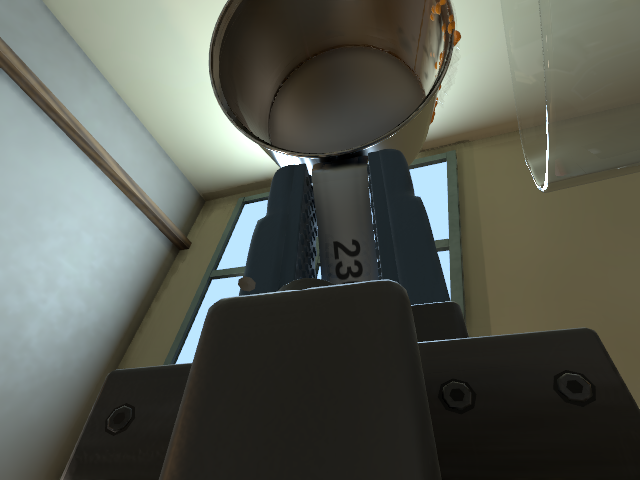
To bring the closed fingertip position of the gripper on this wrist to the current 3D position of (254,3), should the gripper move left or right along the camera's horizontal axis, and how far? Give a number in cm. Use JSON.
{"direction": "left", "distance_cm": 3.1}

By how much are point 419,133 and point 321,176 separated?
0.045 m

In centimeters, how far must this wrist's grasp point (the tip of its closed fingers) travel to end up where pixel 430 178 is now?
174.3

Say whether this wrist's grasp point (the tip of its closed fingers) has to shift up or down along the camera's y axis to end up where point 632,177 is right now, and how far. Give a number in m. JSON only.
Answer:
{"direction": "up", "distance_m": 0.195}

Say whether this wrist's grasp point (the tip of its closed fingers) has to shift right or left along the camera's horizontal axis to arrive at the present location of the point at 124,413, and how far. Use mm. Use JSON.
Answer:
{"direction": "left", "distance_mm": 36}

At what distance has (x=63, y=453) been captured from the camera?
1555 mm

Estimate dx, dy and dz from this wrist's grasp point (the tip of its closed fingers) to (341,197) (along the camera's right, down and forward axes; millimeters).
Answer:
(0, 6, -8)

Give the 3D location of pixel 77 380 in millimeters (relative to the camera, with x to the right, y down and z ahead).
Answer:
(-981, 568, 1642)

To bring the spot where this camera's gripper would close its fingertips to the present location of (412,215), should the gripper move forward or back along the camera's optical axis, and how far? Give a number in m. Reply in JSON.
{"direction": "back", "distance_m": 0.033}

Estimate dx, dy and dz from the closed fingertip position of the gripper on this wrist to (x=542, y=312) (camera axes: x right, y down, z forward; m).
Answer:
(0.653, 0.233, 1.077)

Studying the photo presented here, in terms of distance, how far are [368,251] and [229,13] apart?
0.322 ft

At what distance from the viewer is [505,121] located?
1.759 m

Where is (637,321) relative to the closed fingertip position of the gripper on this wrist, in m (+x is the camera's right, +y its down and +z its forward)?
(0.842, 0.236, 0.958)

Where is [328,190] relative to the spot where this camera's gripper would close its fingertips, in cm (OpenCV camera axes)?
(-0.4, 0.4, -0.6)

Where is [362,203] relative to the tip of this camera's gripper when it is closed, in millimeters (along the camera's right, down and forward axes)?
(6, 8, -9)

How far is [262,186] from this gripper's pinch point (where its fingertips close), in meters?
2.238

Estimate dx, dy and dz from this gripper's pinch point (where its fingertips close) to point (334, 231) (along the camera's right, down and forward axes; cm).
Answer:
(-0.2, 1.6, -0.9)

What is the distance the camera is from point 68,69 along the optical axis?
1.797 meters

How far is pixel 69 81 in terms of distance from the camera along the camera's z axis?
1.793 meters
